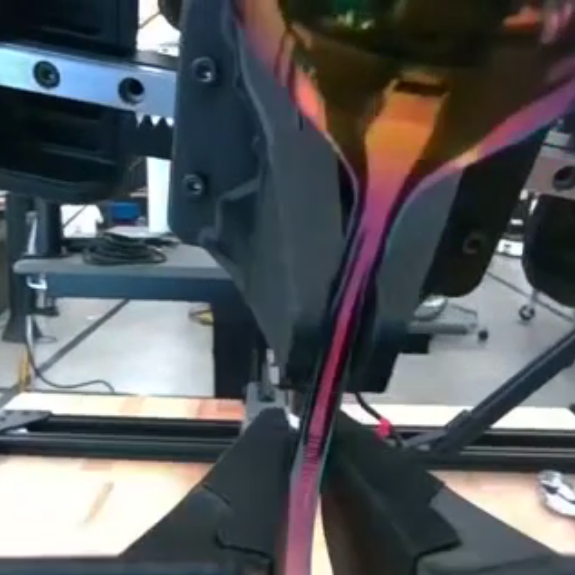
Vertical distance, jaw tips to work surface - 11.5 in.
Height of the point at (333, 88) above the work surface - 13.8 in.
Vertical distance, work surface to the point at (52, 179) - 13.1 in.
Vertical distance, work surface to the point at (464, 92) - 13.8 in.
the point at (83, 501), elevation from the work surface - 0.0 in.
